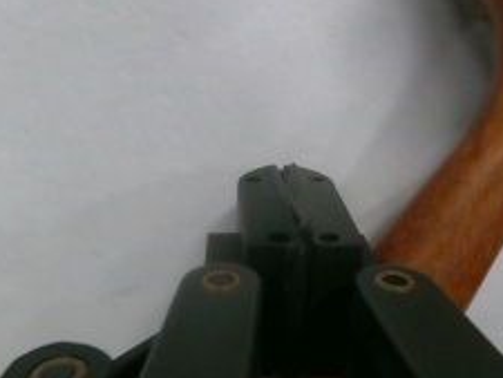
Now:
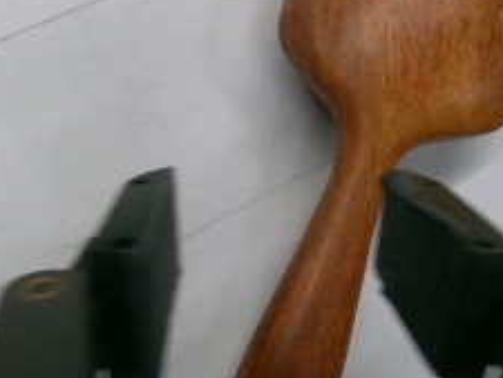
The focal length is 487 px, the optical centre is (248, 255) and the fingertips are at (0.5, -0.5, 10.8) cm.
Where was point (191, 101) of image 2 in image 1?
[279, 50]
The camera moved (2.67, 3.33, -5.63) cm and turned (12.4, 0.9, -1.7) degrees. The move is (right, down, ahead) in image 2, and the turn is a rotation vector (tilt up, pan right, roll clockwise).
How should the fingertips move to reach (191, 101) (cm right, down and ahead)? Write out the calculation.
Match in image 1: (279, 50)
Lens distortion: small
Corrected for the turn = (279, 50) rotated by (-12.4, -0.9, 1.7) degrees = (274, 166)
Shift in x = 274 - 191 = 83 px
Pixels from centre = 274 - 248 = 26 px
Depth = (focal length × move right - pixels from centre × move ahead) / shift = (487 × 2.67 - 26 × (-5.63)) / 83 = (1300.29 - (-146.38)) / 83 = 1446.67 / 83 = 17.4 cm
Right of the camera = (x - centre x) × depth / focal length = (191 - 248) × 17.4 / 487 = -2.0 cm
Down from the camera = (y - centre y) × depth / focal length = (101 - 255) × 17.4 / 487 = -5.5 cm
Offset = (right, down, depth) - fingertips = (-2.0, -5.5, 17.4) - (0.5, -0.5, 10.8) = (-2.5, -5.0, 6.6) cm
Between the fingers? no
